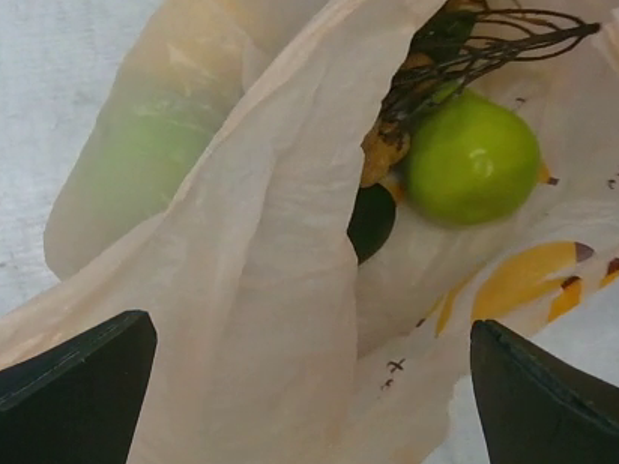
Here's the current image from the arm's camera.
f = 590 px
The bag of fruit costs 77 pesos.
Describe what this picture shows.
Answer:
A thin, pale plastic bag with a round green fruit, dark leaves and thin brown stems in it lies on a light surface, with two dark gripper fingers at the bottom edge.
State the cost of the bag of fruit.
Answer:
77 pesos
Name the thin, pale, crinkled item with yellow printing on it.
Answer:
It is a plastic bag.
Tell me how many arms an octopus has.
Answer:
An octopus has eight arms.
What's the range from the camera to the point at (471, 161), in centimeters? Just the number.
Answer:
29.8
